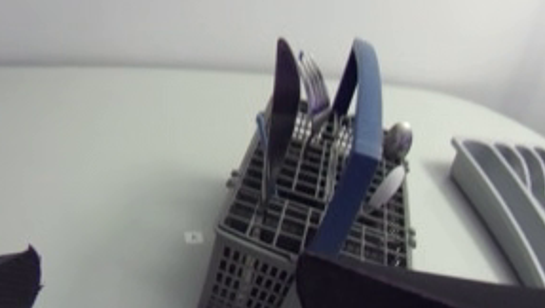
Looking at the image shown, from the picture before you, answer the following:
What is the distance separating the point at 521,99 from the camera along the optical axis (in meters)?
1.093

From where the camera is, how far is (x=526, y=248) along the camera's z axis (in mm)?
479

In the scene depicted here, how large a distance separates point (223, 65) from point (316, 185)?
0.465 metres

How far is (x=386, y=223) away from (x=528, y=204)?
384mm

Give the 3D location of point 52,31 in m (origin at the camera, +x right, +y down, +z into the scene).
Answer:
(-0.348, -0.202, 0.610)

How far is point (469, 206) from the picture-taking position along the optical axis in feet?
1.987

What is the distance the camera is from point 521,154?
0.703m

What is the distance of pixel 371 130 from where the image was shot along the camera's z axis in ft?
0.798

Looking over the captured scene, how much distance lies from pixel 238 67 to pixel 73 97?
0.307 metres

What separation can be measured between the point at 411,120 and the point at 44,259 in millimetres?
655

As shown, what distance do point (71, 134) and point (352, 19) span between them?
545 mm

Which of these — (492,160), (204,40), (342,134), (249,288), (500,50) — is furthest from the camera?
(500,50)

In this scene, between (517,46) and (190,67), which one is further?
(517,46)

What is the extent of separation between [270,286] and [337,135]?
16.5 centimetres

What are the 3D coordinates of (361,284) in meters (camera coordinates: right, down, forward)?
(0.017, 0.023, 0.076)

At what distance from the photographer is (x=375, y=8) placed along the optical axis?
2.563ft

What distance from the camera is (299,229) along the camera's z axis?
306 mm

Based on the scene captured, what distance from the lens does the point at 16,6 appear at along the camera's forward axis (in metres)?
0.561

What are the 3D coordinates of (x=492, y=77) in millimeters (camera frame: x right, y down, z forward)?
(581, -189, 1001)

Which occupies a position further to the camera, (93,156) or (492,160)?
(492,160)

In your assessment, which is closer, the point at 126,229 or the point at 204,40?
the point at 126,229

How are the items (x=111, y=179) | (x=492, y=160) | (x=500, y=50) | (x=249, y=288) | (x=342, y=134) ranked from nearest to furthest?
(x=249, y=288)
(x=342, y=134)
(x=111, y=179)
(x=492, y=160)
(x=500, y=50)

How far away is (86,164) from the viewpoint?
0.474 m
